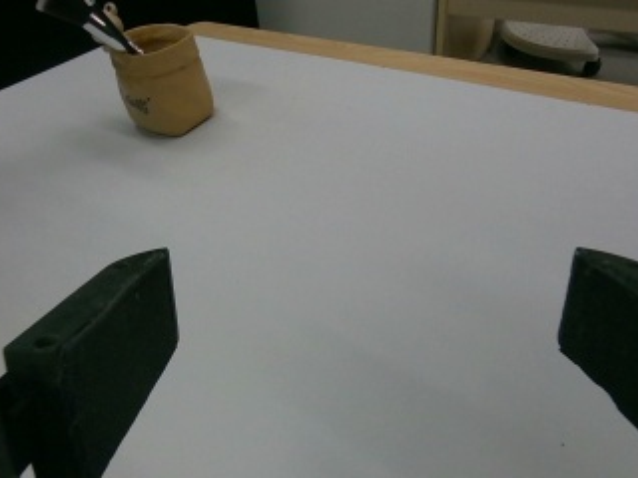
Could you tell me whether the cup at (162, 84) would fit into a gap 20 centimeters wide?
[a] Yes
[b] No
[a]

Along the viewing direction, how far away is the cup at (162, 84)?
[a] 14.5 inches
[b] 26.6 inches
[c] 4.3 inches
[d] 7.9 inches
[a]

